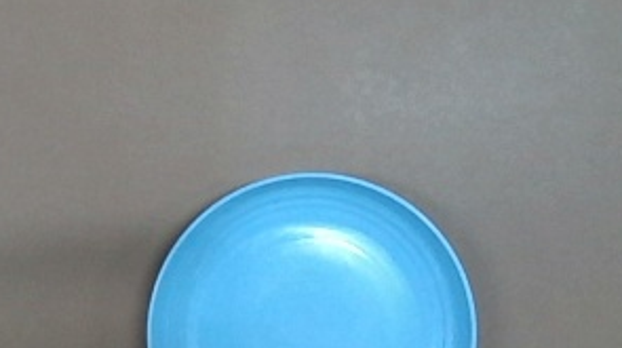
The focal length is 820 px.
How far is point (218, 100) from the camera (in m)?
0.505
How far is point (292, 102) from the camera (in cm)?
50.3
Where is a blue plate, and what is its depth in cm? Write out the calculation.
Pixel: (313, 311)
Edge pixels: (148, 334), (475, 334)
Apparent size = 475 - 148 = 327 px
True size ≈ 19.7 cm
Distance = focal length × true size / apparent size = 820 × 19.7 / 327 = 49.4 cm
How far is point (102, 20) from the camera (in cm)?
50.5
